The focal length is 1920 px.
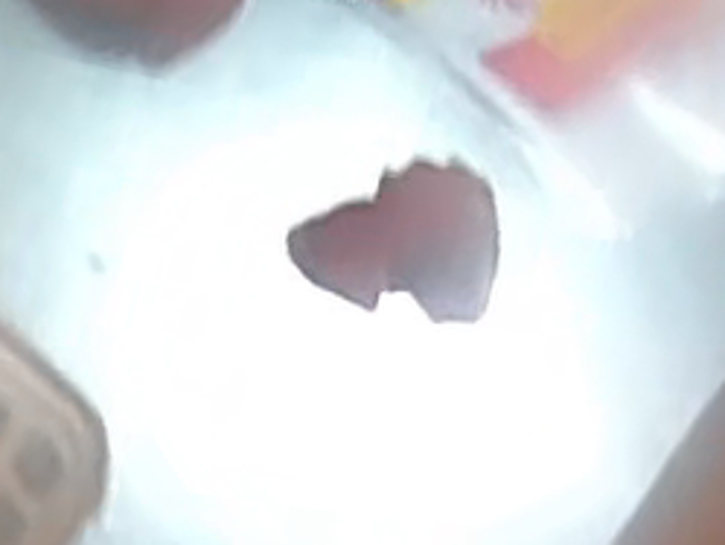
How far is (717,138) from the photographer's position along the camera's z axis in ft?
2.12

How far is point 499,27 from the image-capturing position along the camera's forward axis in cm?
67.2

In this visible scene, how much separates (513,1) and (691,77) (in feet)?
0.23

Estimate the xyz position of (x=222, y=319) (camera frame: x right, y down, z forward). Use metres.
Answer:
(-0.043, 0.014, 0.586)

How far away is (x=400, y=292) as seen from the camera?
1.904 feet

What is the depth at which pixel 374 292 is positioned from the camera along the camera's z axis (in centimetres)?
58.0

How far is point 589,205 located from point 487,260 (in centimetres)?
5.0

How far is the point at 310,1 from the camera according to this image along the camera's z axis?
66.2cm

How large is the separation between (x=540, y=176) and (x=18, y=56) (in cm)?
17.8

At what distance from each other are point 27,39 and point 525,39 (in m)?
0.17

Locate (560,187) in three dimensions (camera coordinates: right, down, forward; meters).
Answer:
(0.064, -0.027, 0.624)

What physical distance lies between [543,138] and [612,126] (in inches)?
1.02

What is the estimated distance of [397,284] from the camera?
582 mm

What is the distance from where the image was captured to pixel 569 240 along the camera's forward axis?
24.45 inches

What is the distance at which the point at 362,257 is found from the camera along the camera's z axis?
0.58 m

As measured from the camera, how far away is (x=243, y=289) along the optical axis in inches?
23.08

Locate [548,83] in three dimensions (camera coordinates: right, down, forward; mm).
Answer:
(63, -64, 653)

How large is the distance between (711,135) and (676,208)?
0.104ft
